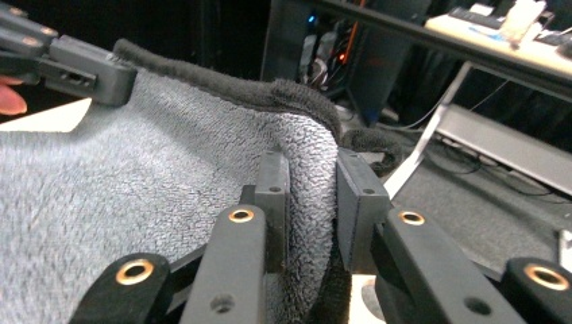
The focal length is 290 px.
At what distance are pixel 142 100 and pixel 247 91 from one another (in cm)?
8.1

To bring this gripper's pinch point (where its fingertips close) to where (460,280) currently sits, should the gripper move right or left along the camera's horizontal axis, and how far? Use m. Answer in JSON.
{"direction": "right", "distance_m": 0.021}

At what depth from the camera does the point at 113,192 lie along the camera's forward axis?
125 mm

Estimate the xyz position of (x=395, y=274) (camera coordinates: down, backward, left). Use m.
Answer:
(0.024, -0.063, -0.024)

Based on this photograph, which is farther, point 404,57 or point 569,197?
point 569,197

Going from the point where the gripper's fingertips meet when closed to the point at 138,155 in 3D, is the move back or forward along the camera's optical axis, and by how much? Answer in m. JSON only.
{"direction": "forward", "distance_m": 0.033}

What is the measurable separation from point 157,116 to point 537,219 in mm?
1779

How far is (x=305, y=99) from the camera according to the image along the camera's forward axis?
0.327ft

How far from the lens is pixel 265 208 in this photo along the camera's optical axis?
0.073m

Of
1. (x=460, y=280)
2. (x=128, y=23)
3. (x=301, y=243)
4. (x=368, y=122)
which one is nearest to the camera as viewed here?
(x=460, y=280)

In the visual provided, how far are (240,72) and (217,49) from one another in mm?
213

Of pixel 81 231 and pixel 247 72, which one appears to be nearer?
pixel 81 231

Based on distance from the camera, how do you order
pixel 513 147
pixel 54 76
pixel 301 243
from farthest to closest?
pixel 513 147, pixel 54 76, pixel 301 243

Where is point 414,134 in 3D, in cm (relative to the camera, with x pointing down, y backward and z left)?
(-16.7, -178.7, -79.0)

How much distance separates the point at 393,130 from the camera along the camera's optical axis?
5.887ft

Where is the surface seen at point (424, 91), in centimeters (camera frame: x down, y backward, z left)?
(-41.1, -169.9, -80.7)

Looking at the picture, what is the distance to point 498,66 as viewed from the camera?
2.405ft

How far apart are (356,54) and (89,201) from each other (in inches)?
74.35

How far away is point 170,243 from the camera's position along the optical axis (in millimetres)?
107

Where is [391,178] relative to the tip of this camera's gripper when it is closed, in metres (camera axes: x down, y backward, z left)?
(0.075, -1.279, -0.496)

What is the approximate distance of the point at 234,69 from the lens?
1.578 metres

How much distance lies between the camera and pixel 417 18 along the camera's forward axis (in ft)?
3.896

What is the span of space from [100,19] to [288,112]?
125.8 cm

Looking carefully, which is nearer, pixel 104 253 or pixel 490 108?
pixel 104 253

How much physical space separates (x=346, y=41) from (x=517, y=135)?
1.048 m

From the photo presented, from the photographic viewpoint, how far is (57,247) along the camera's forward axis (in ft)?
0.329

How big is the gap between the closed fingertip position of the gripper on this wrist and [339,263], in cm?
3.6
